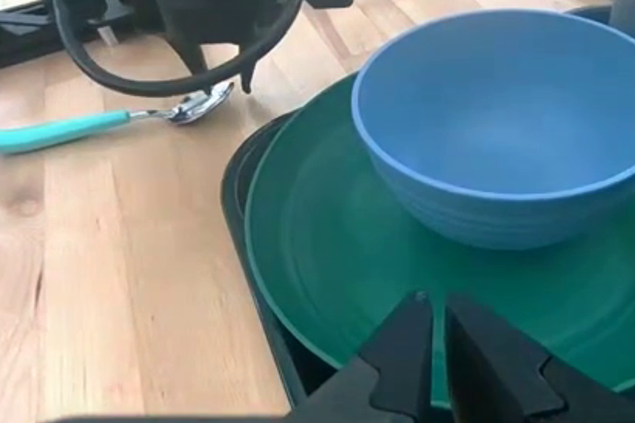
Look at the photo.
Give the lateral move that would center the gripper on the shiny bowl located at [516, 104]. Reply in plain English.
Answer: I'd say 0.060 m right.
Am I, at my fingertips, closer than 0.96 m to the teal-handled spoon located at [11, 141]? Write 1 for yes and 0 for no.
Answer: 1
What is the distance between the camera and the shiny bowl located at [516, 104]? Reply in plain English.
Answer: About 0.296 m from the camera.
